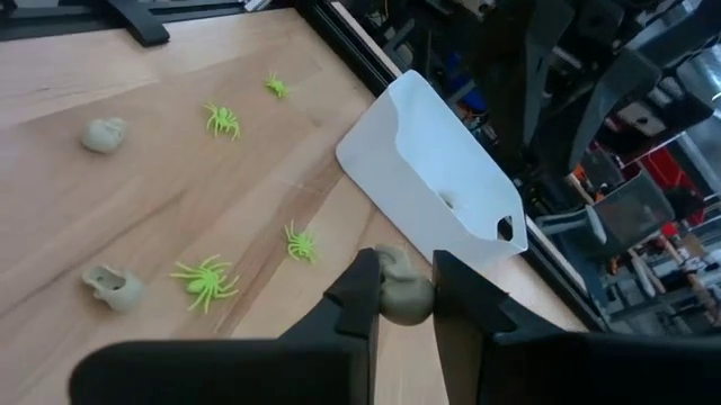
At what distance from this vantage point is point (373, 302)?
7.3cm

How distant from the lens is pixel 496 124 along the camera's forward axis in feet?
0.608

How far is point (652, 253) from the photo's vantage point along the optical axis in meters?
3.136

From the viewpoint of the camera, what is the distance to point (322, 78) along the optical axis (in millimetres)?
425

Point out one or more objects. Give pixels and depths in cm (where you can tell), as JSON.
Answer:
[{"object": "pale tan trinket", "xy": [403, 295], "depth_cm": 9.3}, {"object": "white tray", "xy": [434, 186]}]

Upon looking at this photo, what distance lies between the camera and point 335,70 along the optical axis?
46.3 cm

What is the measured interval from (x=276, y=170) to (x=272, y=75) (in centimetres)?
12.2

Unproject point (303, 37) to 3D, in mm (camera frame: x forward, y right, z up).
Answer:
(449, -74, 204)

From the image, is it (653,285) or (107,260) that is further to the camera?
(653,285)

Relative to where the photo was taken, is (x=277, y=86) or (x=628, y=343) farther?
(x=277, y=86)

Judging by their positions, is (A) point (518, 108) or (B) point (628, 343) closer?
(B) point (628, 343)

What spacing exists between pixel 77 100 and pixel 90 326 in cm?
12.5

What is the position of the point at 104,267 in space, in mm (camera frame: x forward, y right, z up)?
(156, -112, -28)

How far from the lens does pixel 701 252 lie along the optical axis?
117.76 inches

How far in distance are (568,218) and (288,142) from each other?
2368mm

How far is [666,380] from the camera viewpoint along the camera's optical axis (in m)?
0.036

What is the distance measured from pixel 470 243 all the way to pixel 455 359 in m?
0.271

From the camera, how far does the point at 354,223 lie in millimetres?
313
